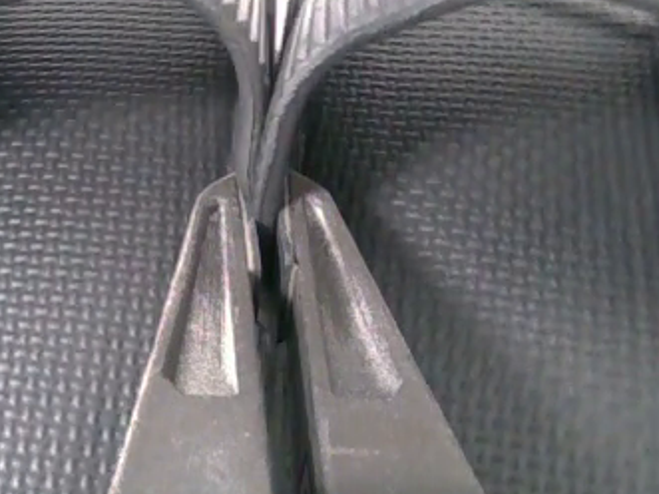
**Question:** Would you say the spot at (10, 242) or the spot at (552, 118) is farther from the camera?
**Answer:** spot at (552, 118)

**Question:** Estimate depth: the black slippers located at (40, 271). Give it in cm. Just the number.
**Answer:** 18.9

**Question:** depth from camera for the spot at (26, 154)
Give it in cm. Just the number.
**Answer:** 20.6

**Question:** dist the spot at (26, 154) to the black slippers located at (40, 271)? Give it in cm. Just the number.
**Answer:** 4.5

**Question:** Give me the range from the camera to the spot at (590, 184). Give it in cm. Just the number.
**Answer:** 22.0

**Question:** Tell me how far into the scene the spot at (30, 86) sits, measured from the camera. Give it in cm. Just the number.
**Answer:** 21.4

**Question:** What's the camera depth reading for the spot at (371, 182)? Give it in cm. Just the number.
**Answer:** 21.1

